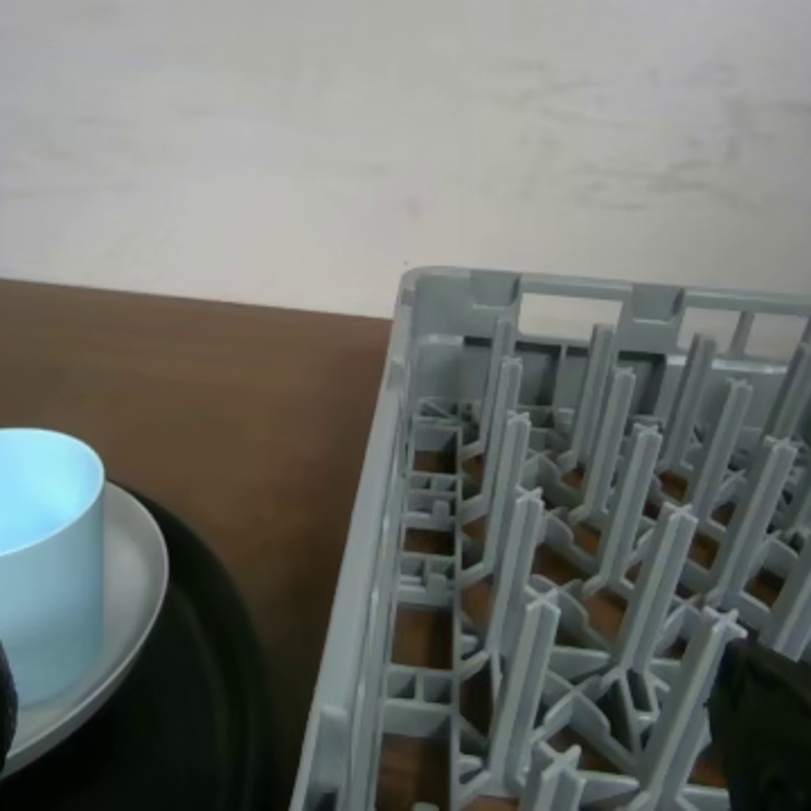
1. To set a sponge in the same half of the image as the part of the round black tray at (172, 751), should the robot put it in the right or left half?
left
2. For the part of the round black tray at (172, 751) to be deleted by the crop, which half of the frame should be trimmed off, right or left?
left
